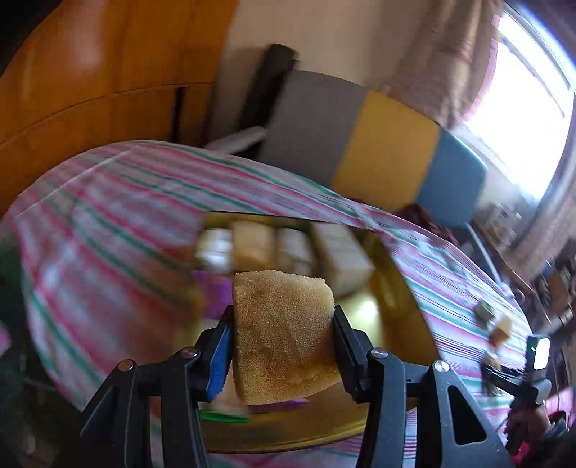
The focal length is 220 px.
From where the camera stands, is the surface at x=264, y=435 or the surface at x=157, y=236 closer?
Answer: surface at x=264, y=435
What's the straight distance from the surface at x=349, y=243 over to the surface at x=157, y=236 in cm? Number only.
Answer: 27.5
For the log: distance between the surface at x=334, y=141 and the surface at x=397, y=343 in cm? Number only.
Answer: 86.3
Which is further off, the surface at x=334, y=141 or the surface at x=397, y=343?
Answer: surface at x=334, y=141
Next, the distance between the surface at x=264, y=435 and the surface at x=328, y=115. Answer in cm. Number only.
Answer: 104.2
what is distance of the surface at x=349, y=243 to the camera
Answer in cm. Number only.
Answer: 29.1
